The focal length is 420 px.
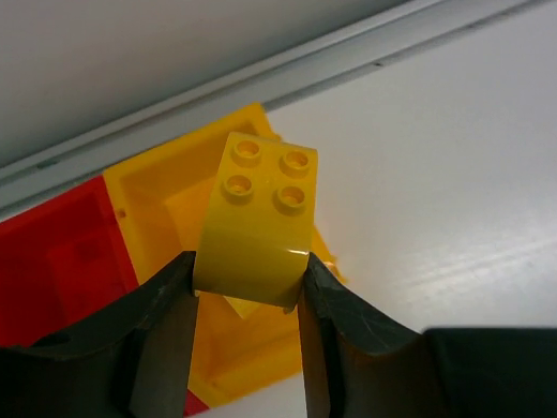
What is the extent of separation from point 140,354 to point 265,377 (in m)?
0.222

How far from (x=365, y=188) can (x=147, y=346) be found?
0.885ft

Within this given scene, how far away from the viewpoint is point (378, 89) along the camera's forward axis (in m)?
0.343

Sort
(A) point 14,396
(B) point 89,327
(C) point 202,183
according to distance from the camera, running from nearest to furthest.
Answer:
(A) point 14,396 → (B) point 89,327 → (C) point 202,183

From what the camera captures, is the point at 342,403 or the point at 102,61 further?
the point at 102,61

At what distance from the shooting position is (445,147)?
1.072 ft

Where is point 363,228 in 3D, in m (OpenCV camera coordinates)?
(0.066, 0.015, 0.327)

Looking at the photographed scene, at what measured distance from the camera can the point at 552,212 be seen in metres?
0.306

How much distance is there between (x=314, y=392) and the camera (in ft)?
0.301

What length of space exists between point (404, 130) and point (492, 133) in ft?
0.211

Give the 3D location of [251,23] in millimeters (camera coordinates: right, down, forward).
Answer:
(-22, -147, 331)

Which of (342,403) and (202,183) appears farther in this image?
(202,183)

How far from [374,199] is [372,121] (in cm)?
6.4

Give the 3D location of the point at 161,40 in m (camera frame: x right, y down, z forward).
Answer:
(-0.091, -0.130, 0.320)

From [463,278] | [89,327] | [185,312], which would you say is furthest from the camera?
[463,278]

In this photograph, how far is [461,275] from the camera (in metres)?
0.310

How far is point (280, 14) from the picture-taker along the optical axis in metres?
0.331

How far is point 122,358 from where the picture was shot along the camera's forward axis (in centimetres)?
7.0

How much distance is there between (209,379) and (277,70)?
0.259 m

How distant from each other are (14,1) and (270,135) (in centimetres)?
17.7

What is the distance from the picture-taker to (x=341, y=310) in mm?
90

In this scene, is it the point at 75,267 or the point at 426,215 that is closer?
the point at 426,215

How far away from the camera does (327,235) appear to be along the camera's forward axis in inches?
13.05
